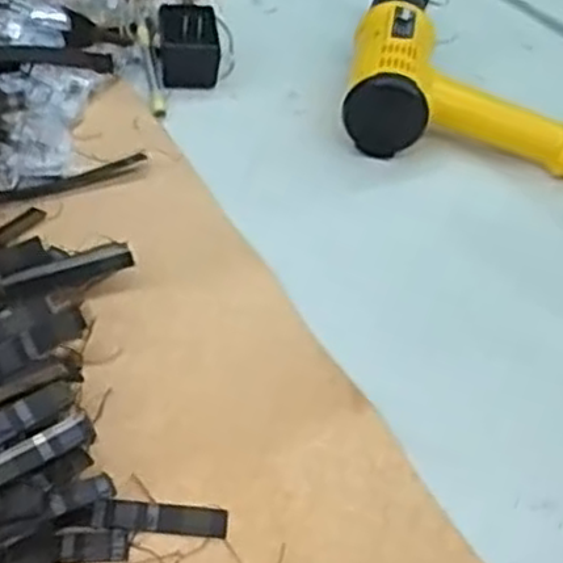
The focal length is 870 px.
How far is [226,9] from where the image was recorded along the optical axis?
88.5 centimetres

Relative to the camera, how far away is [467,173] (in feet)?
2.330

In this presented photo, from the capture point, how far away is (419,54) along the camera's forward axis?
0.725 meters

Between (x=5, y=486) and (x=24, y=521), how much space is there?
0.020 m

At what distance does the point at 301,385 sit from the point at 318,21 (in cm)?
50.5

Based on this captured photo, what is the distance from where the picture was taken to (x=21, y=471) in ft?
1.378

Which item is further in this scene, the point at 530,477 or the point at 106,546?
the point at 530,477

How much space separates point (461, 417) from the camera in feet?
1.714

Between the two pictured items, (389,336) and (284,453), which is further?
(389,336)

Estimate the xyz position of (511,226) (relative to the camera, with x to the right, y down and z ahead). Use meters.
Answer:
(0.174, -0.041, 0.672)

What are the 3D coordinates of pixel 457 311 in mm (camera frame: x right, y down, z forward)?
(121, 21, 604)

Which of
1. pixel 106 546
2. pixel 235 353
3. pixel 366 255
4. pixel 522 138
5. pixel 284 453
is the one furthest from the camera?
pixel 522 138

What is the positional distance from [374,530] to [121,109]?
1.428 feet

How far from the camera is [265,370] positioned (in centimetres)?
52.5

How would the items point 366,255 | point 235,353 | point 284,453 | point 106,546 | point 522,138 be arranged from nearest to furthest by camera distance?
point 106,546 < point 284,453 < point 235,353 < point 366,255 < point 522,138

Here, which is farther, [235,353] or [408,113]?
[408,113]

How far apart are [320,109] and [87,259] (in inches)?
12.41

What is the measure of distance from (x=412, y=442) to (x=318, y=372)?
69 millimetres

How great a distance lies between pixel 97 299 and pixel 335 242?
7.35 inches

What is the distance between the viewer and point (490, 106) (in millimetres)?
720

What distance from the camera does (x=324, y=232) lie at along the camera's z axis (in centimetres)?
65.9

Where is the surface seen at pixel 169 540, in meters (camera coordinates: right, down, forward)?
(-0.056, 0.130, 0.433)

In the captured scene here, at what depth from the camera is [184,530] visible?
0.438 metres
